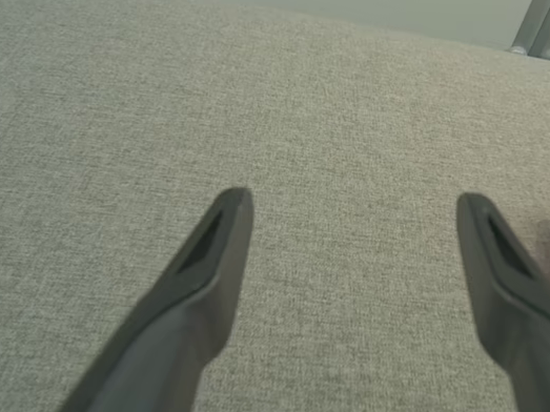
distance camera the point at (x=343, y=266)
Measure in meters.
The camera is 0.201 meters from the point at (x=343, y=266).
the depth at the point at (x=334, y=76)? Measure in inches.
That's 11.7 inches.
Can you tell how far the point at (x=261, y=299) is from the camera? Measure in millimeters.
It's 188 millimeters away.
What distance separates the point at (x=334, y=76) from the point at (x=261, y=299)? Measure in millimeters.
About 160 millimeters, straight-line.
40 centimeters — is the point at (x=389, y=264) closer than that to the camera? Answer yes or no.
Yes
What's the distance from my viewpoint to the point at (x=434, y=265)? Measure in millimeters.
Estimated at 205 millimeters.
